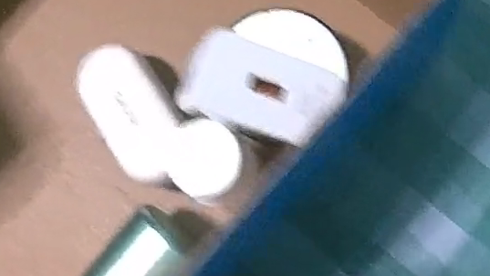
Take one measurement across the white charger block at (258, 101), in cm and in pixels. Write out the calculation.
Physical span ≈ 2.8 cm
Opposite edges: (248, 132), (277, 50)
Span in the image = √((277 - 248)² + (132 - 50)²) = 87 px
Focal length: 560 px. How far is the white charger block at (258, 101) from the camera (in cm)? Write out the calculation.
Distance = focal length · physical span / span in the image = 560 · 2.8 / 87 = 18.0 cm
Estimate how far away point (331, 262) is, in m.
0.253
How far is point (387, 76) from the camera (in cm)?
18.2
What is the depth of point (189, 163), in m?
0.207
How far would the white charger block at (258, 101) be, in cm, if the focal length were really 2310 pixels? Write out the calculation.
Distance = focal length · physical span / span in the image = 2310 · 2.8 / 87 = 74.3 cm
